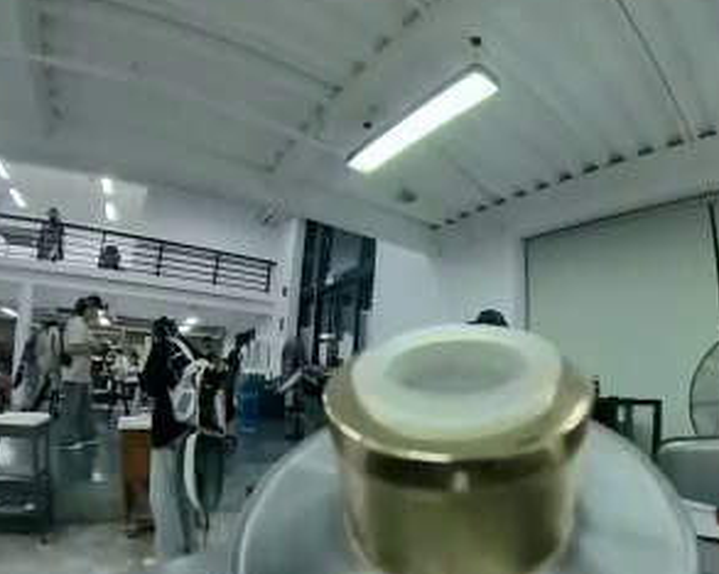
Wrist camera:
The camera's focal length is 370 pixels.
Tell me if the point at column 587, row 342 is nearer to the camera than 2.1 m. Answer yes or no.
no
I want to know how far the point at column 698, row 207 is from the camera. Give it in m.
2.08 m
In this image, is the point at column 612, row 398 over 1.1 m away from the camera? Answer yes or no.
yes
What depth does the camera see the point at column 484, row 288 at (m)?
3.56 m
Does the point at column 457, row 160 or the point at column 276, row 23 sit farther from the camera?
the point at column 457, row 160
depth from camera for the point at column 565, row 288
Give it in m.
2.99 m
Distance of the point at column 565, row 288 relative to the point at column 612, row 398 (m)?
1.31 m
